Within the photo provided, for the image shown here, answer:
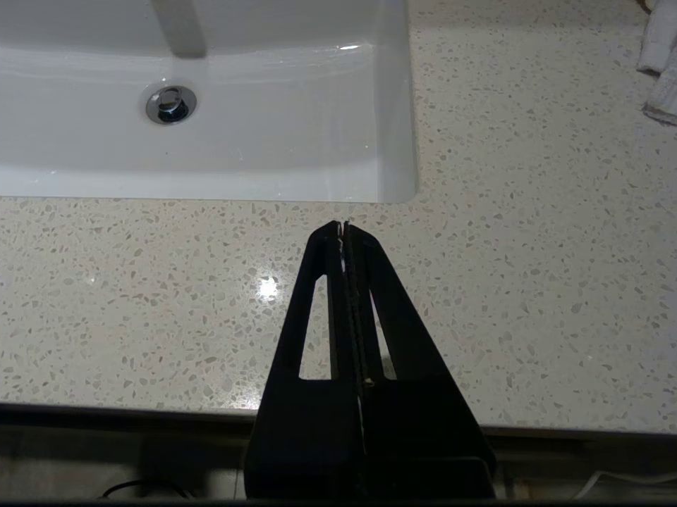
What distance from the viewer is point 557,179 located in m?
0.217

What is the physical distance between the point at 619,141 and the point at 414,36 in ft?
0.423

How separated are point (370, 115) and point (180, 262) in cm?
26.8

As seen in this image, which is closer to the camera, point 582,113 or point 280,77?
point 582,113

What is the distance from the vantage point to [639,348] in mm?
175

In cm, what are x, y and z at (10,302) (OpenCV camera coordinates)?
(-13.8, 2.1, 18.0)

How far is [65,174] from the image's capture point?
40.2 cm

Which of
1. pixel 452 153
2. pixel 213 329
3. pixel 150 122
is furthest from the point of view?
pixel 150 122

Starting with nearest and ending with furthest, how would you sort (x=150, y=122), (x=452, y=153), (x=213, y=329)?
(x=213, y=329) → (x=452, y=153) → (x=150, y=122)

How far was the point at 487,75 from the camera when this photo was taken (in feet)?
0.857

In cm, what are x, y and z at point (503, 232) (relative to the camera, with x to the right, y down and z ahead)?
(7.1, -0.9, 20.1)

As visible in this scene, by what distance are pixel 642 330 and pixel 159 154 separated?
38.8 cm

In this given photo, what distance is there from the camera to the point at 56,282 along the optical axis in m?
0.178

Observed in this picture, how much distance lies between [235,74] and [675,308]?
1.387ft

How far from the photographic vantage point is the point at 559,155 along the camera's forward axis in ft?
0.745

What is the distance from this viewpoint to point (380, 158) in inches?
14.52

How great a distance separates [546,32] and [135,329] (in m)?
0.285

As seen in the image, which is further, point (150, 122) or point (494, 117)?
point (150, 122)

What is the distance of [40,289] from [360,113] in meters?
0.304

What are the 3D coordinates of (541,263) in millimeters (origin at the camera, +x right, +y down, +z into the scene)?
(83, 4, 192)

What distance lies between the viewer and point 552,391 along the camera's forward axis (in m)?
0.164

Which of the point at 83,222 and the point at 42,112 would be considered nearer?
the point at 83,222

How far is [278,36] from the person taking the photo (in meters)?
0.454
